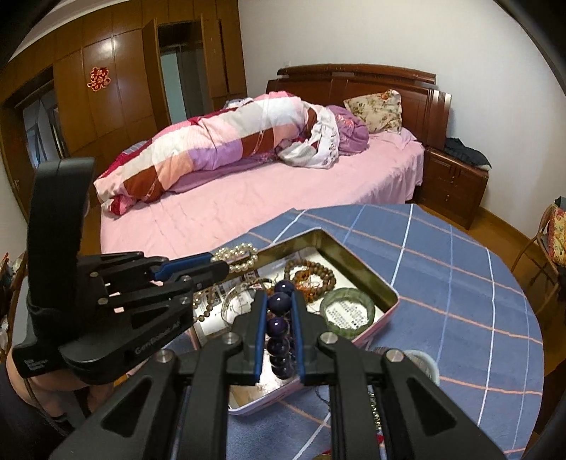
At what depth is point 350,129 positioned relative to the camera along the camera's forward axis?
39.98 inches

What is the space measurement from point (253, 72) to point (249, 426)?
3.401m

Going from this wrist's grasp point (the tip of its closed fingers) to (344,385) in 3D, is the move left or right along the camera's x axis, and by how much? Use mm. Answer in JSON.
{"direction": "right", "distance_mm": 20}

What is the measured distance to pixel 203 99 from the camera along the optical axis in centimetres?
239.8

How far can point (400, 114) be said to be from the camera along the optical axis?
123.6cm

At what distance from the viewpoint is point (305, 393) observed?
171 millimetres

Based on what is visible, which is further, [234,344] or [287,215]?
[287,215]

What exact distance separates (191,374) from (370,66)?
2143mm

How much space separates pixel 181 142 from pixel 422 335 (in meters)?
0.975

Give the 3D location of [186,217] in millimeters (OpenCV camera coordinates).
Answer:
(-303, -84, 689)

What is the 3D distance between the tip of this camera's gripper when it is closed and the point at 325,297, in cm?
12.4

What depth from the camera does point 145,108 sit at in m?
1.880

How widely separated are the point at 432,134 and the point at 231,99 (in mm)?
2594

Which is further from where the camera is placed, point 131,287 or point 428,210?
point 428,210

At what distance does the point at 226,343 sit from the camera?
0.245 feet

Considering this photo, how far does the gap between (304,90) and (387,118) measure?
3.433 feet

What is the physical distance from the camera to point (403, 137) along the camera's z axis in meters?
1.224

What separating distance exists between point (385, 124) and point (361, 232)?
1.382 metres

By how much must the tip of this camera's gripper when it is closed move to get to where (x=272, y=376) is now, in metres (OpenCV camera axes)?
(-0.004, 0.094, 0.052)

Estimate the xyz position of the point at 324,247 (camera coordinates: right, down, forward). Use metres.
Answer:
(0.067, 0.008, 0.298)

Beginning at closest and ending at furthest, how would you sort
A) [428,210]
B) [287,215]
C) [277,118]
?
1. [287,215]
2. [277,118]
3. [428,210]

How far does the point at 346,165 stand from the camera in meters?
0.941

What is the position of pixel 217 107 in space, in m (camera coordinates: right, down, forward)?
(-0.784, -1.807, 2.441)

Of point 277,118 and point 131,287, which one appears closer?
point 131,287

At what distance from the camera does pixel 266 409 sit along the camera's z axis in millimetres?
160

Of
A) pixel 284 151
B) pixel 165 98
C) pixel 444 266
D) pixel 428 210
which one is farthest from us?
pixel 165 98

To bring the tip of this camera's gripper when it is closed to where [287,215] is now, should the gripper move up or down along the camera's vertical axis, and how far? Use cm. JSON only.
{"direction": "up", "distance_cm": 8.3}
